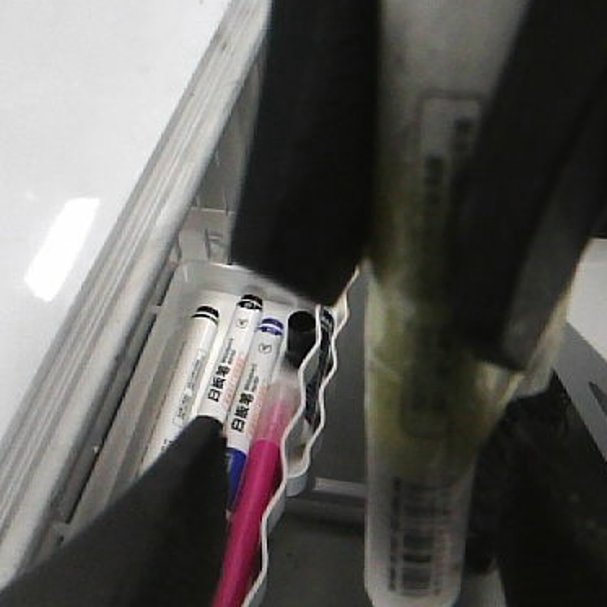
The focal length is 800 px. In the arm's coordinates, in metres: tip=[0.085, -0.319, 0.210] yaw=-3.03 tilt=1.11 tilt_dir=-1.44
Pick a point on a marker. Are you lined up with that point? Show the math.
Marker: at (178, 402)
Going straight down, the gripper lands at: (362, 477)
Gap right in the picture ≈ -0.095 m
Gap up in the picture ≈ 0.164 m
Picture right, in the arm's axes = (cos(yaw), sin(yaw)) = (cos(-3.03), sin(-3.03)) = (-0.994, -0.111)
Picture up, in the arm's axes = (-sin(yaw), cos(yaw)) = (0.111, -0.994)
Move = gap right × picture right + gap up × picture up = -0.095 × (-0.994, -0.111) + 0.164 × (0.111, -0.994) = (0.113, -0.152) m
New position = tip + move = (0.085, -0.319) + (0.113, -0.152) = (0.198, -0.471) m
Length of the move = √(0.113² + (-0.152)²) = 0.189 m
Lined up (within 0.02 m)? 0.189 ≥ 0.02, so no
